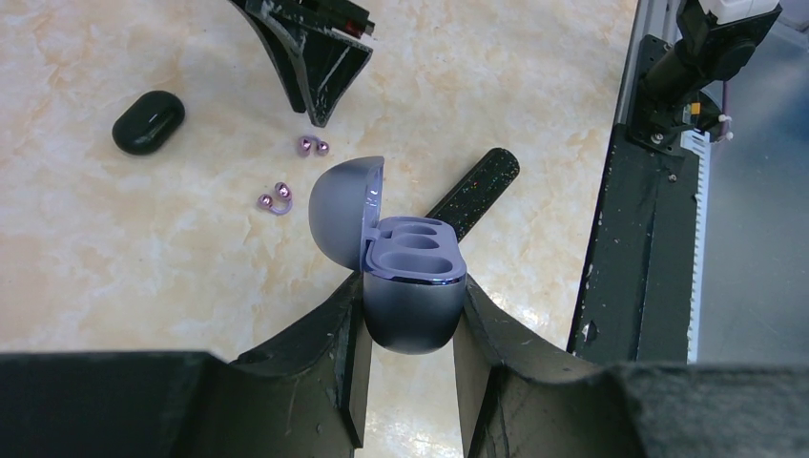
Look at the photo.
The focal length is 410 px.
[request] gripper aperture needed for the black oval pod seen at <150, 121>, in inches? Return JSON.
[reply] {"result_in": 1.6}
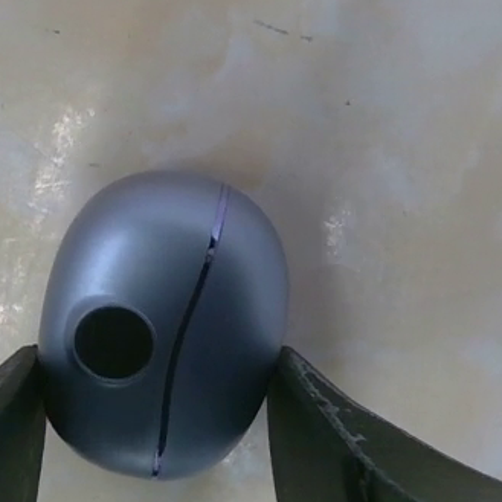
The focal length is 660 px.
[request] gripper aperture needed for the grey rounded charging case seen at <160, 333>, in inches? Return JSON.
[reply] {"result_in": 1.8}
